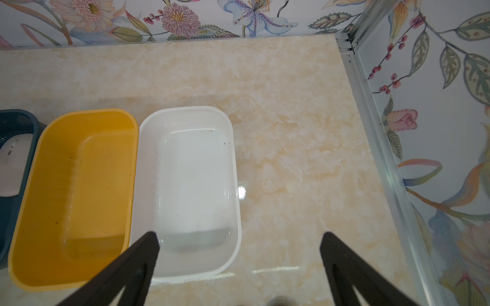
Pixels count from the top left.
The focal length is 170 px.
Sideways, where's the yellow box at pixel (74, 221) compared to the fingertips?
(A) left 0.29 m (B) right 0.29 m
(A) left 0.29 m
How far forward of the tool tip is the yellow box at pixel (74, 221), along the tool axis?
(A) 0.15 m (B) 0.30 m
(A) 0.15 m
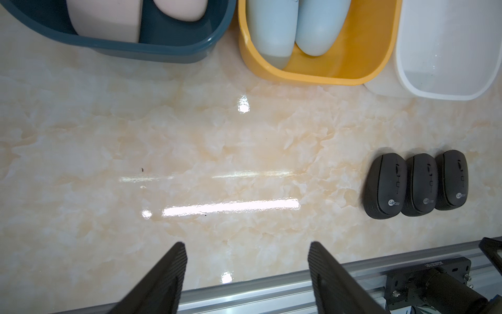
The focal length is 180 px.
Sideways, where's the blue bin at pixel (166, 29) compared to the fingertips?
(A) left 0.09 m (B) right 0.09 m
(A) left 0.09 m
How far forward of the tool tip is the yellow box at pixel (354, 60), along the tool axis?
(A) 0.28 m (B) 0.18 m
(B) 0.18 m
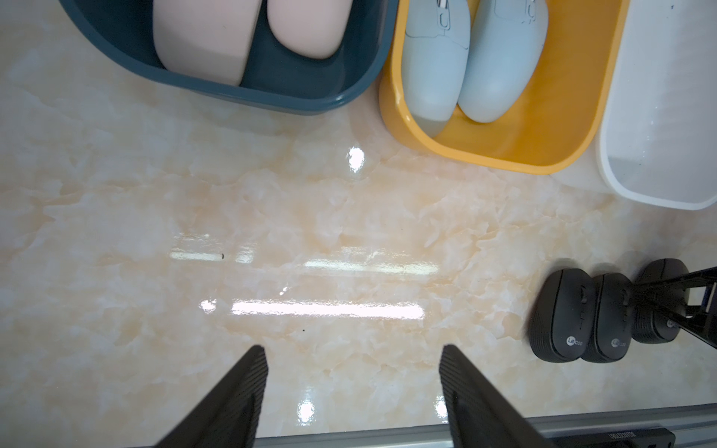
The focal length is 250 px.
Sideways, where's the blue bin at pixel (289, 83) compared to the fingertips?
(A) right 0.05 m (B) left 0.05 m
(B) left 0.05 m
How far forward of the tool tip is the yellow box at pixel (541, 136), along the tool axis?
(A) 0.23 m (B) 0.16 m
(B) 0.16 m
